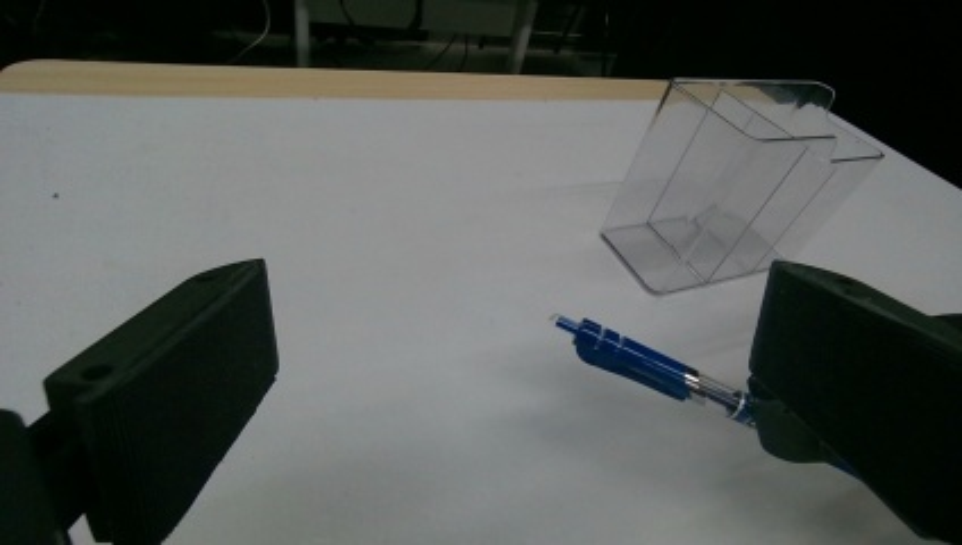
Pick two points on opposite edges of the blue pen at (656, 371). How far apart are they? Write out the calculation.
True size ≈ 7.4 cm
Endpoints: (572, 334), (753, 415)
Size in the image = √((753 − 572)² + (415 − 334)²) = 198 px
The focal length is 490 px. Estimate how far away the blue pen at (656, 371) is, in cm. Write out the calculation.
Distance from the camera = focal length × true size ÷ size in the image = 490 × 7.4 ÷ 198 = 18.3 cm
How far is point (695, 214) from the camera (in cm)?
24.9
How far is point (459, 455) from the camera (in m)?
0.19
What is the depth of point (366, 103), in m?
0.38
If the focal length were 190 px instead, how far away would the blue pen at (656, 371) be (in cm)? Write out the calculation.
Distance from the camera = focal length × true size ÷ size in the image = 190 × 7.4 ÷ 198 = 7.1 cm
